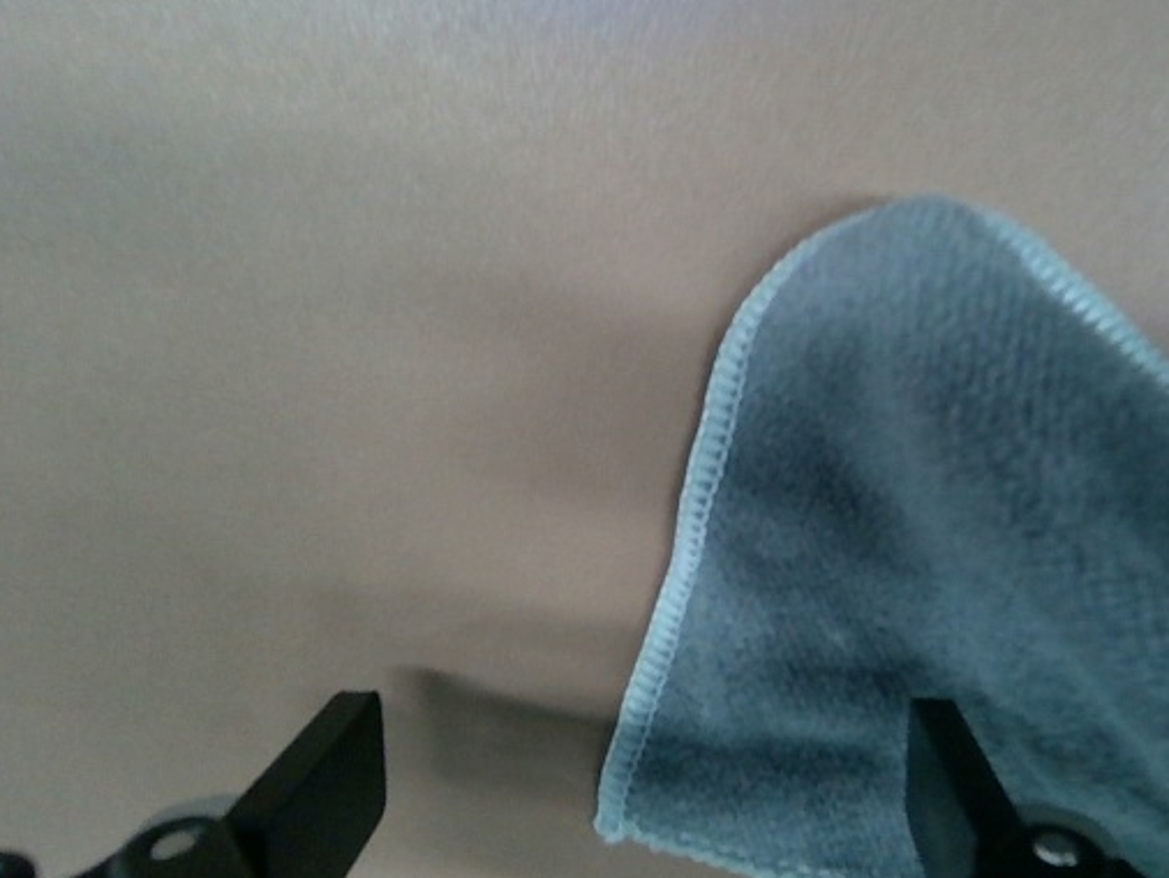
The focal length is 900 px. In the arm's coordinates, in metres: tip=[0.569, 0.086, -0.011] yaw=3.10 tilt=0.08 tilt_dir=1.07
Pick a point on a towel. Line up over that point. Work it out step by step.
Towel: pixel (962, 493)
Spot straight below the gripper: (653, 719)
Offset right in the image ~ 0.052 m
Offset up in the image ~ 0.046 m
Image right, in the arm's axes = (cos(yaw), sin(yaw)) = (cos(3.10), sin(3.10)) = (-0.999, 0.042)
Image up, in the arm's axes = (-sin(yaw), cos(yaw)) = (-0.042, -0.999)
Move = offset right * image right + offset up * image up = 0.052 * (-0.999, 0.042) + 0.046 * (-0.042, -0.999) = (-0.054, -0.044) m
Goal = tip + move = (0.569, 0.086) + (-0.054, -0.044) = (0.515, 0.042) m
Length of the move = sqrt((-0.054)**2 + (-0.044)**2) = 0.070 m
Lined up before moving (within 0.02 m)? 0.070 >= 0.02, so no
